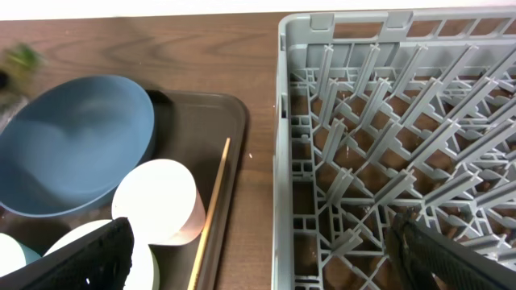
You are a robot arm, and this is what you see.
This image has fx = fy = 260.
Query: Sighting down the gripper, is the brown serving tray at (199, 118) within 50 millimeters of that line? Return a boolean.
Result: False
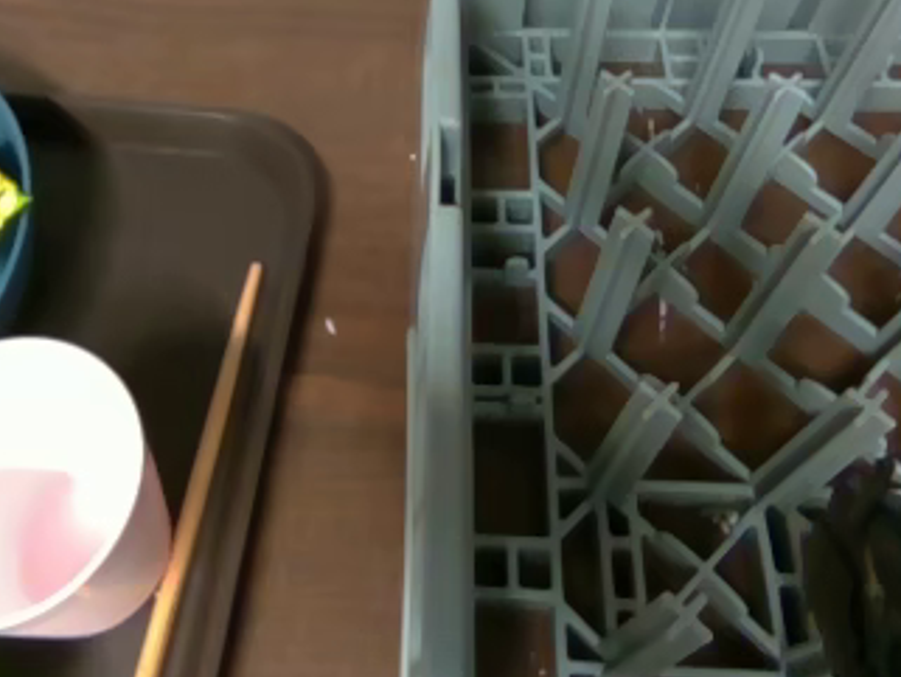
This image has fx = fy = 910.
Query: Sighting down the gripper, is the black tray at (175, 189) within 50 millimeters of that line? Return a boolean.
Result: False
